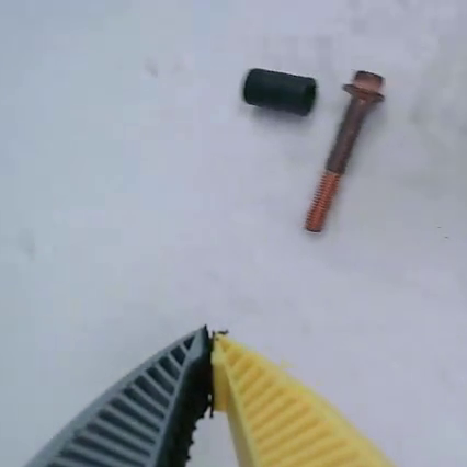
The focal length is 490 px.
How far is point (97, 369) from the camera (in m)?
0.31
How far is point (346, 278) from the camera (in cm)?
23.7
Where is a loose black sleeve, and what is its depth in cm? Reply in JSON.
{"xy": [278, 90], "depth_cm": 24.2}
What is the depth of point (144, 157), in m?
0.30
